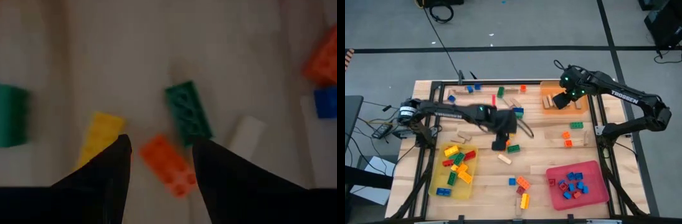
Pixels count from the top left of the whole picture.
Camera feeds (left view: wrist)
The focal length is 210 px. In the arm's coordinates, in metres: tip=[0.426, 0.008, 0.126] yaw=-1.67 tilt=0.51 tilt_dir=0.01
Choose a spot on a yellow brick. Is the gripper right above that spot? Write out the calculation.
Yellow brick: at (101, 137)
Where the gripper would land: (161, 144)
Error right in the image: about -0.061 m
Error up in the image: about 0.008 m
Image right, in the arm's axes = (cos(yaw), sin(yaw)) = (cos(-1.67), sin(-1.67)) = (-0.099, -0.995)
Image up, in the arm's axes = (-sin(yaw), cos(yaw)) = (0.995, -0.099)
Move = error right * image right + error up * image up = -0.061 * (-0.099, -0.995) + 0.008 * (0.995, -0.099) = (0.014, 0.060) m
Goal = tip + move = (0.426, 0.008) + (0.014, 0.060) = (0.440, 0.068) m
Distance to move = sqrt(0.014^2 + 0.060^2) = 0.062 m
Lined up (within 0.02 m)? 0.062 >= 0.02, so no
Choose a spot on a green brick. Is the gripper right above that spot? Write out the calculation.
Green brick: at (190, 112)
Where the gripper would land: (161, 144)
Error right in the image: about 0.029 m
Error up in the image: about 0.032 m
Image right, in the arm's axes = (cos(yaw), sin(yaw)) = (cos(-1.67), sin(-1.67)) = (-0.099, -0.995)
Image up, in the arm's axes = (-sin(yaw), cos(yaw)) = (0.995, -0.099)
Move = error right * image right + error up * image up = 0.029 * (-0.099, -0.995) + 0.032 * (0.995, -0.099) = (0.029, -0.032) m
Goal = tip + move = (0.426, 0.008) + (0.029, -0.032) = (0.455, -0.024) m
Distance to move = sqrt(0.029^2 + (-0.032)^2) = 0.043 m
Lined up (within 0.02 m)? 0.043 >= 0.02, so no
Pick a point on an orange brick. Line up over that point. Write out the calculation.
Orange brick: at (168, 165)
Where the gripper would land: (161, 144)
Error right in the image: about 0.006 m
Error up in the image: about -0.021 m
Image right, in the arm's axes = (cos(yaw), sin(yaw)) = (cos(-1.67), sin(-1.67)) = (-0.099, -0.995)
Image up, in the arm's axes = (-sin(yaw), cos(yaw)) = (0.995, -0.099)
Move = error right * image right + error up * image up = 0.006 * (-0.099, -0.995) + (-0.021) * (0.995, -0.099) = (-0.021, -0.004) m
Goal = tip + move = (0.426, 0.008) + (-0.021, -0.004) = (0.405, 0.004) m
Distance to move = sqrt((-0.021)^2 + (-0.004)^2) = 0.021 m
Lined up before the move (within 0.02 m)? 0.021 >= 0.02, so no
